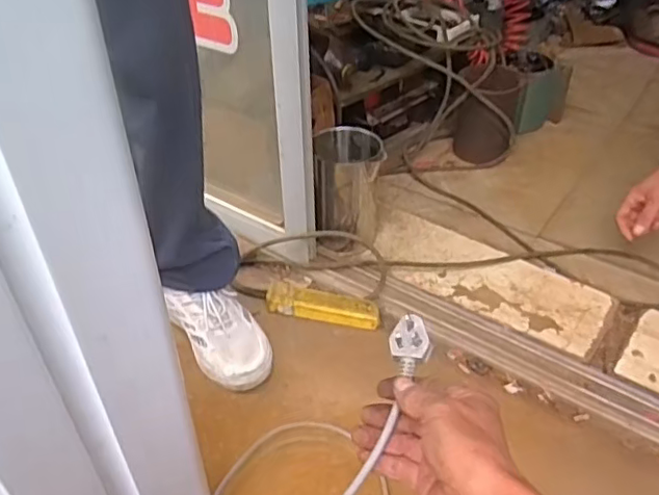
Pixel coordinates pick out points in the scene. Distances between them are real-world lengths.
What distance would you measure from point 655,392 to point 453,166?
0.682 meters

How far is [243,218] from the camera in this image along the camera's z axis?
1.128 metres

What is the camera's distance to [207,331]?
0.841 m

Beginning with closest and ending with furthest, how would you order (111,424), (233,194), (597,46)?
1. (111,424)
2. (233,194)
3. (597,46)

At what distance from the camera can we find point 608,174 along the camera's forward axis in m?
1.382

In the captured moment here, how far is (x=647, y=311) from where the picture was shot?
3.414 ft

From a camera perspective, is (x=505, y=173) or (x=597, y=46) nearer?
(x=505, y=173)

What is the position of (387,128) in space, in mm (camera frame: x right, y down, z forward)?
(142, -292, 1508)

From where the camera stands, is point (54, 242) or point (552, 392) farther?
point (552, 392)

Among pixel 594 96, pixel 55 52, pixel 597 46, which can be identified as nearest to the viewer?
pixel 55 52

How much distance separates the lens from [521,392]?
912 mm

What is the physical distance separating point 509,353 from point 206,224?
0.504 metres

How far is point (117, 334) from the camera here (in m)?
0.338

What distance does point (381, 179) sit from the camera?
140.4 centimetres

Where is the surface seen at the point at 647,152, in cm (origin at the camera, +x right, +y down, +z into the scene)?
(72.4, -21.7, 140.2)

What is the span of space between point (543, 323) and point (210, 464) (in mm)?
582

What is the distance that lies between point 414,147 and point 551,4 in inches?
40.14

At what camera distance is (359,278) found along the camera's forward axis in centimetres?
109.0

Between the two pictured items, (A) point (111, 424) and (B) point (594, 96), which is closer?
(A) point (111, 424)

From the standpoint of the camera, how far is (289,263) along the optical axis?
113.9cm

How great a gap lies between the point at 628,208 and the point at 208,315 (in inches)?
29.13

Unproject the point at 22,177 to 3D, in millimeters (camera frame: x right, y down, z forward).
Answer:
(-126, -29, 253)

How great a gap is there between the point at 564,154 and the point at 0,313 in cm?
140.9
